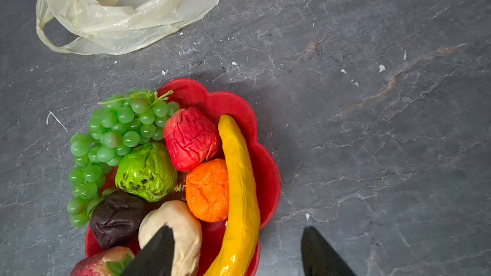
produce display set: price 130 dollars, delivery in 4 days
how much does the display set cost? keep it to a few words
130 dollars
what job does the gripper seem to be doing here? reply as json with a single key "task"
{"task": "picking up or arranging fake fruit and veg on a tray"}
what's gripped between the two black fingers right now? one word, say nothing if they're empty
nothing
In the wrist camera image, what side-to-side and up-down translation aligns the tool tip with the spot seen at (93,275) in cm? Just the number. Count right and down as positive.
-13.2, 12.5
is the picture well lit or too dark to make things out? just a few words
lit well enough to see clearly
